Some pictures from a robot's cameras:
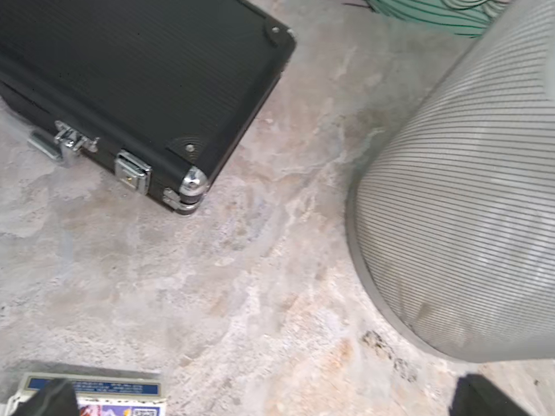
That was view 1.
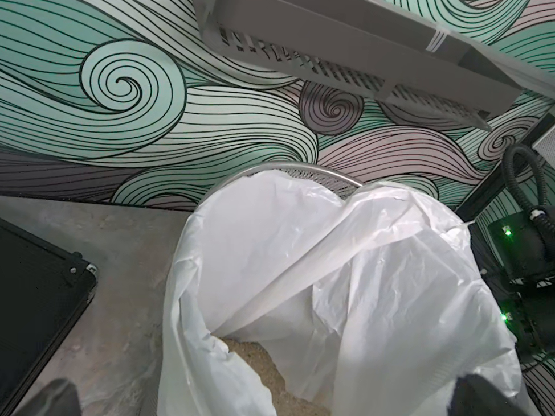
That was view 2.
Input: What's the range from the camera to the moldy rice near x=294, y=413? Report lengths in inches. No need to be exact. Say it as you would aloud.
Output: eighteen inches
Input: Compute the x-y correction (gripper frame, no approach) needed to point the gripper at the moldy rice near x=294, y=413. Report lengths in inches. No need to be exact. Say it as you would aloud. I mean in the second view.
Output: one inch to the right, fourteen inches down
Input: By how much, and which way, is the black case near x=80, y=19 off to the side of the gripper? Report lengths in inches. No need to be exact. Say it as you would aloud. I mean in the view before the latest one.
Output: six inches to the left
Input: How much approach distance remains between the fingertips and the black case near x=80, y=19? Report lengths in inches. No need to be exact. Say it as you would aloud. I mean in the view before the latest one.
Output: ten inches
